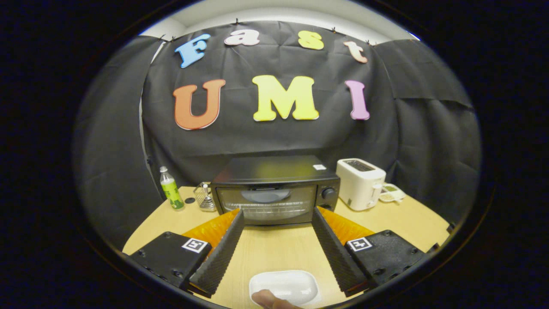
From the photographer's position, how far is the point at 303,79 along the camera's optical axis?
674mm

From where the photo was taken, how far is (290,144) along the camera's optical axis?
705 millimetres

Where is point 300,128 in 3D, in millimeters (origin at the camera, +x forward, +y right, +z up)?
(703, 116, 184)

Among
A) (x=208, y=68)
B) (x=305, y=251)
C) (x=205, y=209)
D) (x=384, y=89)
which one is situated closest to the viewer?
(x=305, y=251)

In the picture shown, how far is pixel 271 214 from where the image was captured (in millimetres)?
352

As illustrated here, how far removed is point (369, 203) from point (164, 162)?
100.5 centimetres

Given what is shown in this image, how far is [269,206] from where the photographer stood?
341mm

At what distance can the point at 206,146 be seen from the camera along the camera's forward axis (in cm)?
64.2

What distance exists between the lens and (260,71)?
63.4 centimetres

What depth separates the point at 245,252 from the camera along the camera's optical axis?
28.1 cm

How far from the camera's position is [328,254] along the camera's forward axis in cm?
8.1

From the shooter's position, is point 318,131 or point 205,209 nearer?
point 205,209

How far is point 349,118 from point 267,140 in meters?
0.500

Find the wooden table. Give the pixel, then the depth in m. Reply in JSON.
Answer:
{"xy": [274, 249], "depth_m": 0.297}

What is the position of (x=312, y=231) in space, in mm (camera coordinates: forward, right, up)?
(359, 101, -242)

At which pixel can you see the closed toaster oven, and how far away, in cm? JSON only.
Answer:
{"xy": [274, 191], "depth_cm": 30.7}

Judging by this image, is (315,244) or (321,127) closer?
(315,244)

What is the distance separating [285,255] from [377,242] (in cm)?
30.7

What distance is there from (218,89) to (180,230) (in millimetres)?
755
